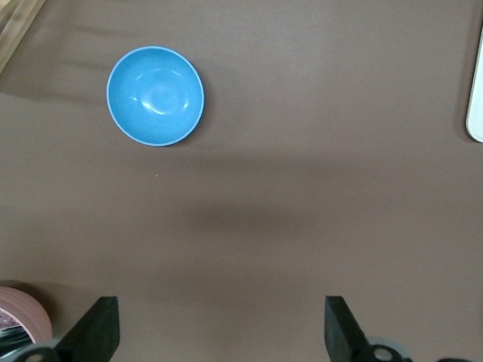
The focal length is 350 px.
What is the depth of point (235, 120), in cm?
53.8
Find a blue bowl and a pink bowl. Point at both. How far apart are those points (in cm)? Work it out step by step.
Blue bowl: at (155, 93), depth ≈ 52.0 cm
Pink bowl: at (11, 300), depth ≈ 55.0 cm
Difference across the image ≈ 40.1 cm
Depth difference = 55.0 - 52.0 = 3.0 cm
Straight-line distance = √(difference across the image² + depth difference²) = √(40.1² + 3.0²) = 40.2 cm
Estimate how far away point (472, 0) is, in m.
0.493
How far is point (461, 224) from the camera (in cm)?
56.5
